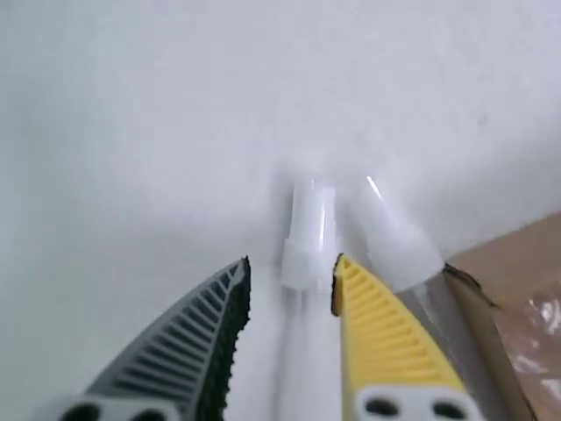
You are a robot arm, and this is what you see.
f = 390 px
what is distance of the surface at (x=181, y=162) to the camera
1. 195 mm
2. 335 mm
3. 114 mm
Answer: 1
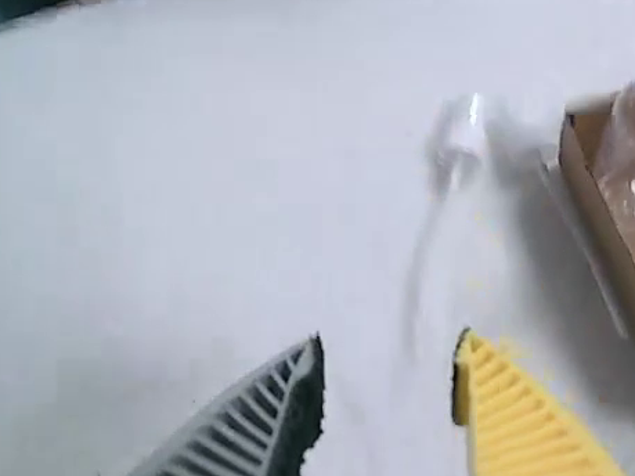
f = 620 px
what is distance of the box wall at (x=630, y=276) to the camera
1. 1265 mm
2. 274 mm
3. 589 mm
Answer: 2
